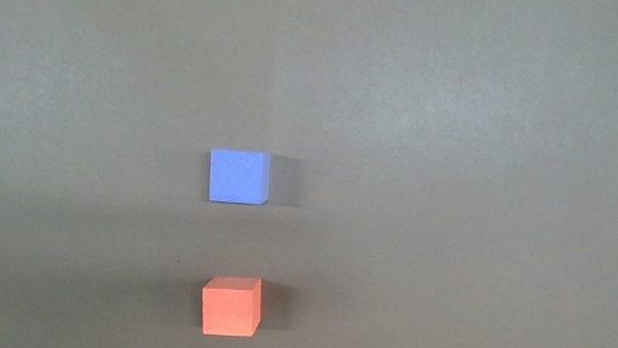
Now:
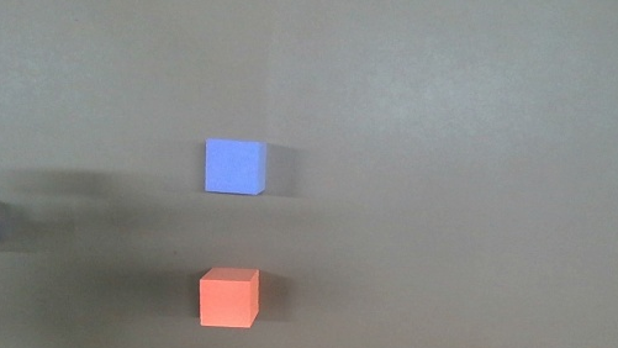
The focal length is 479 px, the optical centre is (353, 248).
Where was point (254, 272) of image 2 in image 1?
[257, 281]
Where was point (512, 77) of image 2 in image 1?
[513, 90]
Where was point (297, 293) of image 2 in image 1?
[299, 302]
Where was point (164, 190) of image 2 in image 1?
[168, 199]
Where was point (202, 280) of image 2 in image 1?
[205, 289]
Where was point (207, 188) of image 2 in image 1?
[211, 197]
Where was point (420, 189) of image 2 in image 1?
[421, 200]
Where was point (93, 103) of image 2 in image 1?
[99, 112]
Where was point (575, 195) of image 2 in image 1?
[574, 207]
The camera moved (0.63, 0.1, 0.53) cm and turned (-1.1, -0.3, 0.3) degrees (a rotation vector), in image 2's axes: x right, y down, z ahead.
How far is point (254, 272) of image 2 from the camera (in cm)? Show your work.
Match in image 1: (257, 281)
Lens distortion: small
Corrected for the turn = (257, 281) rotated by (1.1, 0.3, -0.3) degrees = (260, 272)
Shift in x = 260 - 254 = 6 px, too small to triangulate
Depth by eye: about 62.1 cm
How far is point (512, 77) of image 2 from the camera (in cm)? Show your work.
Match in image 1: (513, 90)
Lens distortion: small
Corrected for the turn = (513, 90) rotated by (1.1, 0.3, -0.3) degrees = (516, 79)
Shift in x = 516 - 512 = 4 px, too small to triangulate
Depth by eye: about 58.0 cm
